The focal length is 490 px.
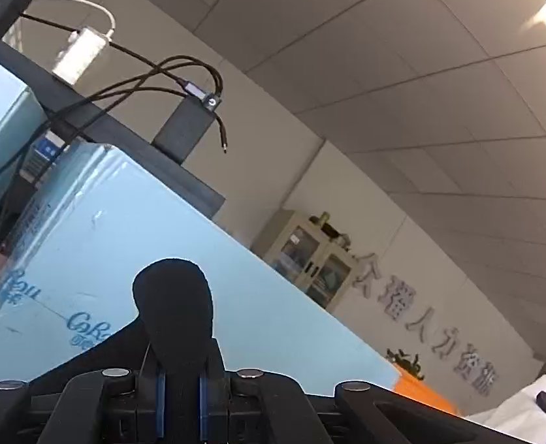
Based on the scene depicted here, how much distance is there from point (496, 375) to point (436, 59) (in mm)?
4523

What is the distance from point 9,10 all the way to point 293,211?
384.2 cm

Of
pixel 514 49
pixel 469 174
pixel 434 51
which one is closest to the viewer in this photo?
pixel 514 49

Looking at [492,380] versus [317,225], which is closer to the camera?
[317,225]

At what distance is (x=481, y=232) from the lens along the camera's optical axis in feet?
13.625

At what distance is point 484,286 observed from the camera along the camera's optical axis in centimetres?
517.4

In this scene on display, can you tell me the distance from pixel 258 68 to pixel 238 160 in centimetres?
83.9

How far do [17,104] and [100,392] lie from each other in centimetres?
33.1

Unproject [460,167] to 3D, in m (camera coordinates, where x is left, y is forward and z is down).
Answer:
(-1.424, 3.484, -0.408)

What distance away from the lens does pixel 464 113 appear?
2872 mm

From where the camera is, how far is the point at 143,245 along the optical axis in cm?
39.6

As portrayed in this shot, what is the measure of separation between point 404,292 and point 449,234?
2.577 ft

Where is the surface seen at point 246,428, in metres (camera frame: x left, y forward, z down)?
(0.004, 0.093, 0.042)

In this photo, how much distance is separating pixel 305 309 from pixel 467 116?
2757mm

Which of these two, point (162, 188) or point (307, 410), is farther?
point (162, 188)

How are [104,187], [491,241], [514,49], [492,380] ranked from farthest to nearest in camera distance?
[492,380] → [491,241] → [514,49] → [104,187]

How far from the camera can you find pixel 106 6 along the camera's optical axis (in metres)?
3.786

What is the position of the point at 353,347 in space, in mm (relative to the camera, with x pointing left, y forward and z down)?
(-95, 546, 142)

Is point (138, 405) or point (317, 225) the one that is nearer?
point (138, 405)

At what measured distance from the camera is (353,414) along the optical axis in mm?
86

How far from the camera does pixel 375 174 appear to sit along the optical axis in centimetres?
460.6

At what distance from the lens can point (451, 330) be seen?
5.254 metres

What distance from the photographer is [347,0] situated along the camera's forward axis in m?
2.582
